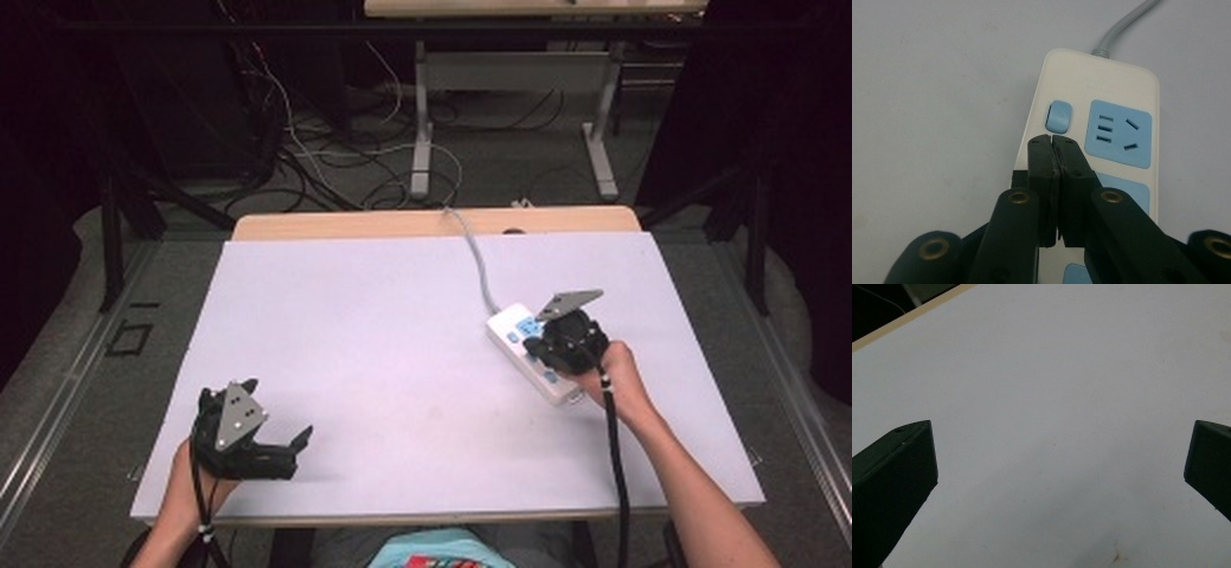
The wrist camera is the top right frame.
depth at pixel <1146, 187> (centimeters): 12
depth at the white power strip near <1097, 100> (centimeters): 14
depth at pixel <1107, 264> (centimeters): 6
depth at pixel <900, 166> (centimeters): 14
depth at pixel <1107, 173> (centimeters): 13
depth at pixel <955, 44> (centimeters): 19
